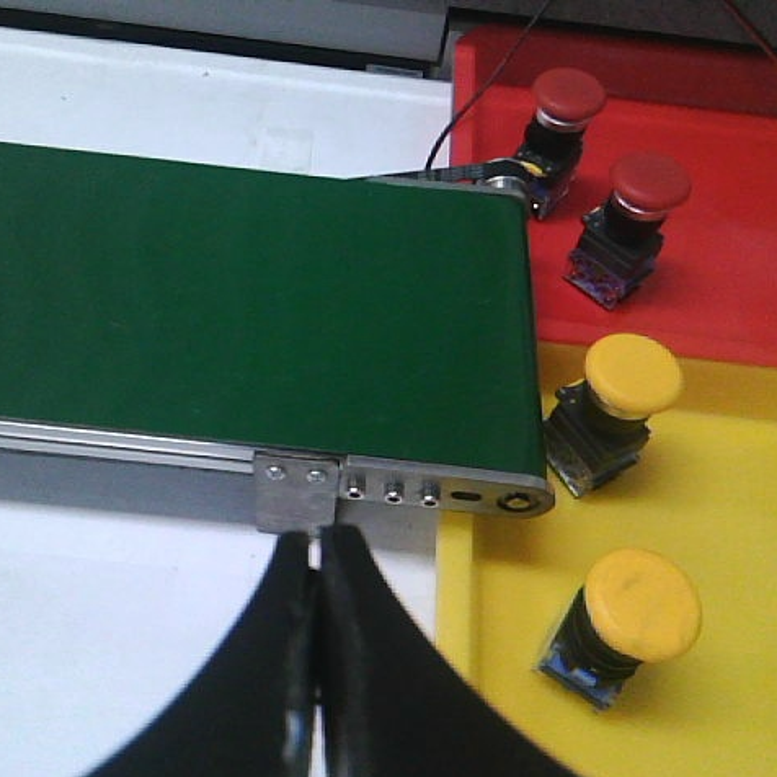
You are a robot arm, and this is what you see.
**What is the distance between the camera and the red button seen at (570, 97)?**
Approximately 0.415 metres.

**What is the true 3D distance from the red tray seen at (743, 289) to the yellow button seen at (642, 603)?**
Approximately 0.251 metres.

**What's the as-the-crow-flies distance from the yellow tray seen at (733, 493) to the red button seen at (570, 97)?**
Approximately 0.211 metres.

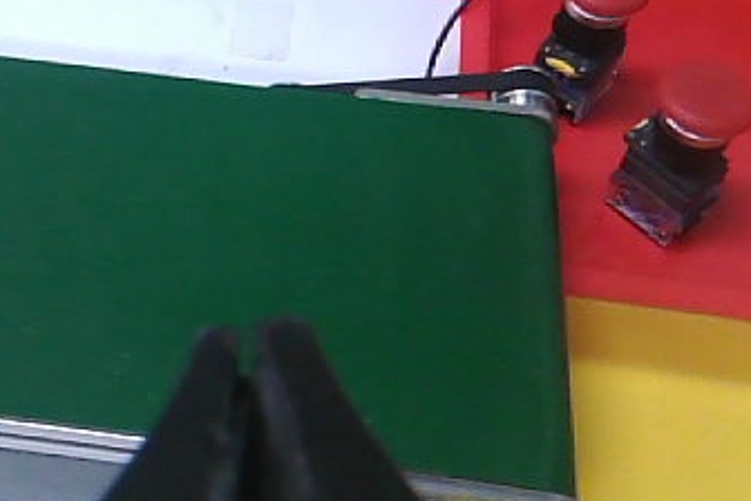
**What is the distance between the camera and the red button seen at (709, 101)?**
Approximately 0.423 metres.

